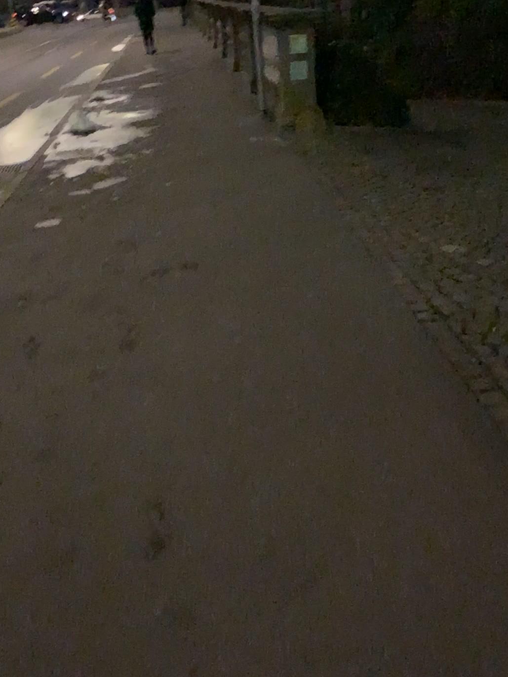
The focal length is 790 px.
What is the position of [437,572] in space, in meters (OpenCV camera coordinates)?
(0.45, 0.57, 1.92)

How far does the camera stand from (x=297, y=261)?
4.13 metres

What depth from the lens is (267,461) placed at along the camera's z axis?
246cm

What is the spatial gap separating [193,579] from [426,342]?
152 cm

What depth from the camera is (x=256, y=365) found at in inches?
121

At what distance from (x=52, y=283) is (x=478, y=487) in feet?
8.90

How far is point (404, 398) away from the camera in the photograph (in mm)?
2725

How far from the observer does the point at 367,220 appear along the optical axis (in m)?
4.67

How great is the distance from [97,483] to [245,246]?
2263 millimetres

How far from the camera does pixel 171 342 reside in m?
3.34

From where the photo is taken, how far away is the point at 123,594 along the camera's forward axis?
197 centimetres

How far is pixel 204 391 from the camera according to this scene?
292 centimetres

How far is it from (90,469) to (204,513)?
1.57 feet

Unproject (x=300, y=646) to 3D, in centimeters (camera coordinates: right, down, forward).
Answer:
(10, 68, 176)

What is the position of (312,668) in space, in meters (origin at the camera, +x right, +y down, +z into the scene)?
(0.12, 0.71, 1.70)

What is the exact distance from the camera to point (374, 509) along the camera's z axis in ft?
7.12
